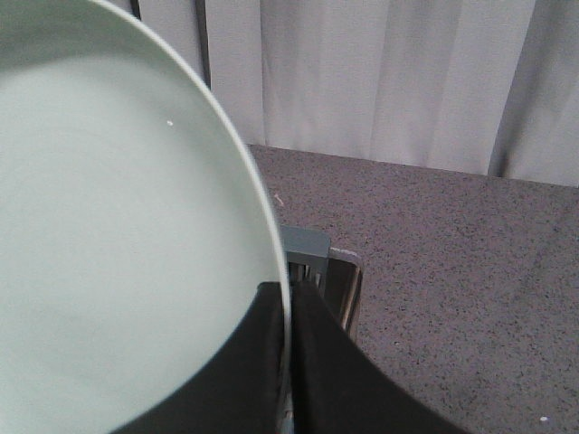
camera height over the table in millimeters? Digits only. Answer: 336
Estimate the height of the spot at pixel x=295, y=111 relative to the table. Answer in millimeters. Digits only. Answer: 55
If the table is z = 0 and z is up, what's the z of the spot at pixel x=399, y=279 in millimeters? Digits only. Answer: 0
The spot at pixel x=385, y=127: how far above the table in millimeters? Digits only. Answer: 48
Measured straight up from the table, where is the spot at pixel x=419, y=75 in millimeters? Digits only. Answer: 119
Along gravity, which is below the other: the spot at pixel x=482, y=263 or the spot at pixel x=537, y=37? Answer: spot at pixel x=482, y=263
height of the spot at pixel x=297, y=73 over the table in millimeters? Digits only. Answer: 107
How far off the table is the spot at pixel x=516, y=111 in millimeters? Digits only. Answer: 82
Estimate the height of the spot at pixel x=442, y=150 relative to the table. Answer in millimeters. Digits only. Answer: 28
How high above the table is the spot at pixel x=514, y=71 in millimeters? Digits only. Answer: 138
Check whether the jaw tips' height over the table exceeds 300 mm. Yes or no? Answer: no
